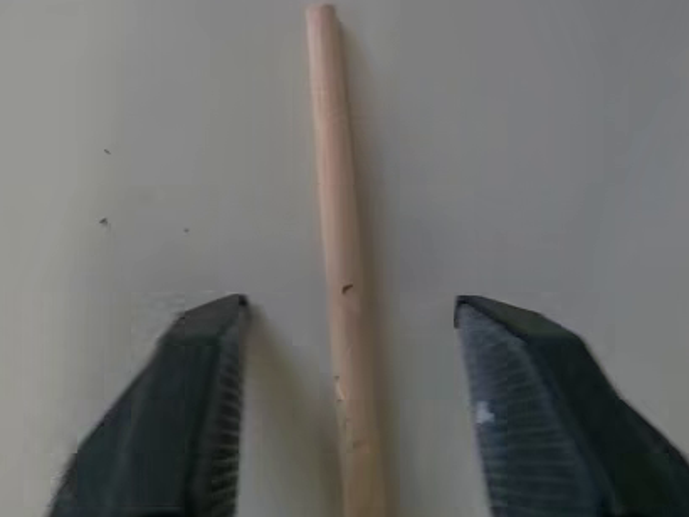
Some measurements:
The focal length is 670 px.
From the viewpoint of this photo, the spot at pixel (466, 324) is 111 millimeters away.
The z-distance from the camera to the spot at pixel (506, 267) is 115 millimeters.
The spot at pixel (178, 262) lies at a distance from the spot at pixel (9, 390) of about 34 millimeters.
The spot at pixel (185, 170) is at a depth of 106 millimeters.
